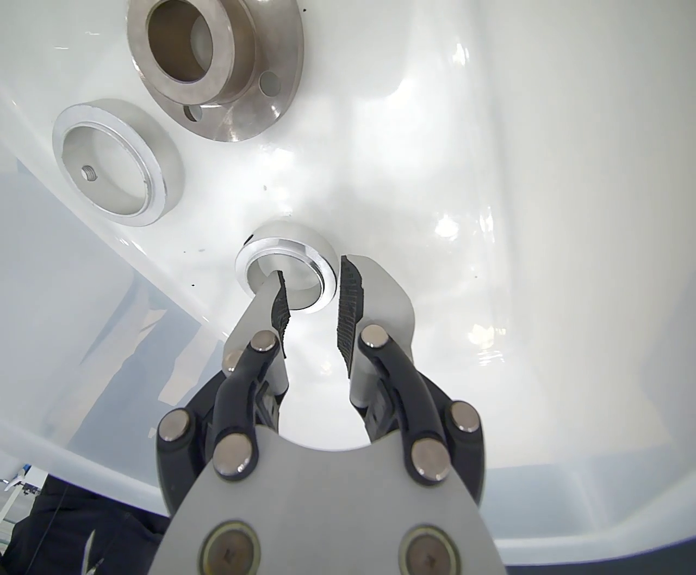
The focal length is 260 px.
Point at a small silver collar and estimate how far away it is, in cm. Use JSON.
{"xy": [284, 252], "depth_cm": 11.4}
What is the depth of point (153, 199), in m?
0.110
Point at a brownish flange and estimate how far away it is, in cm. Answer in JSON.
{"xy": [217, 71], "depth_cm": 6.5}
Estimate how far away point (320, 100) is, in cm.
8.7
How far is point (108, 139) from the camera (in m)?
0.102
